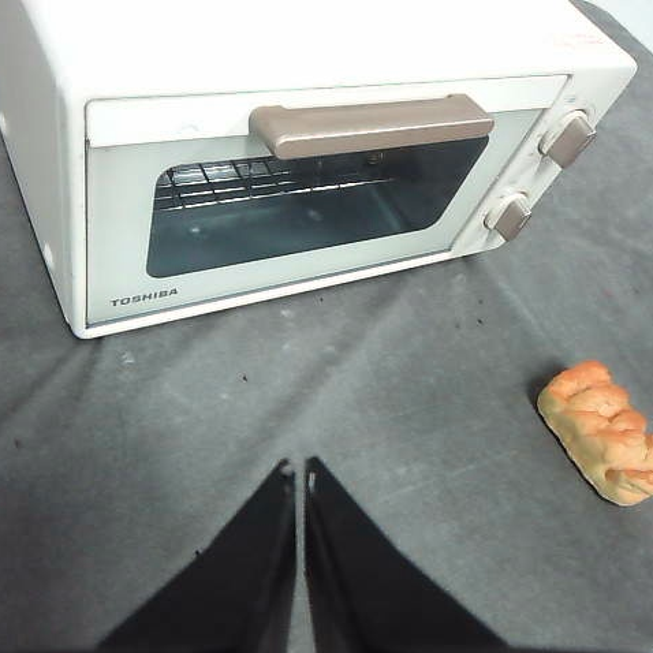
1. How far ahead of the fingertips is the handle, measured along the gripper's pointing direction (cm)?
19.3
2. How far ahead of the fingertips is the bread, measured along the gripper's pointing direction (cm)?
24.3
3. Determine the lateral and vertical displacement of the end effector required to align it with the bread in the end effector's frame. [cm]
right by 21.7; down by 15.8
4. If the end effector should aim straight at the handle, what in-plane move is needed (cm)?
right by 2.3; up by 5.7
